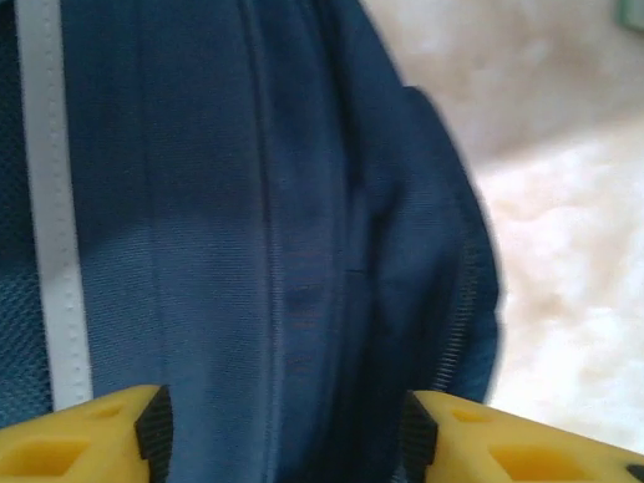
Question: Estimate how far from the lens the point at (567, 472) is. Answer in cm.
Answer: ~7.0 cm

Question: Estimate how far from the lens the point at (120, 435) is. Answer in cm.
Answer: ~6.9 cm

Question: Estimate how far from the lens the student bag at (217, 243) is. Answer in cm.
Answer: ~15.3 cm

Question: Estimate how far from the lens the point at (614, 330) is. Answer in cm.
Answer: ~28.4 cm

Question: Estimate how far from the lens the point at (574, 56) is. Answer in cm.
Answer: ~26.3 cm

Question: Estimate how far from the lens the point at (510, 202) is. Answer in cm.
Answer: ~25.4 cm

